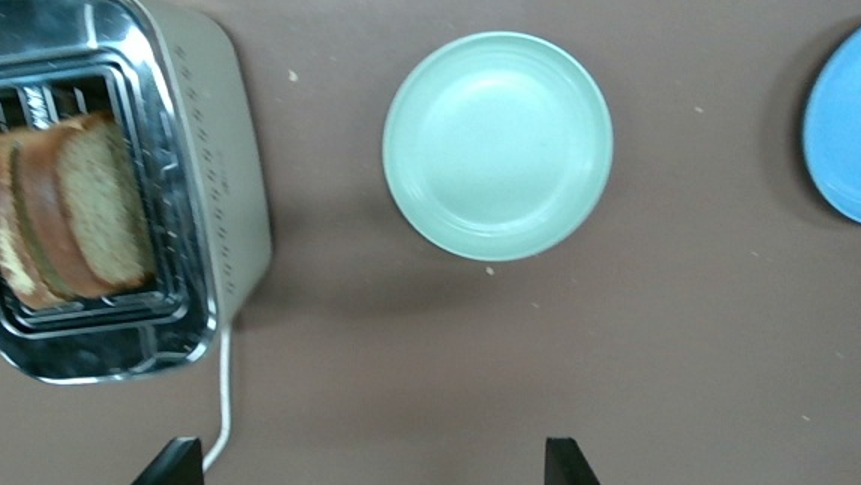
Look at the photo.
**What are the components, in centimeters, of the vector that starts at the fingertips and ends at the toaster? Use camera axes x right, y down, z forward.**
[-20.6, -16.4, 16.1]

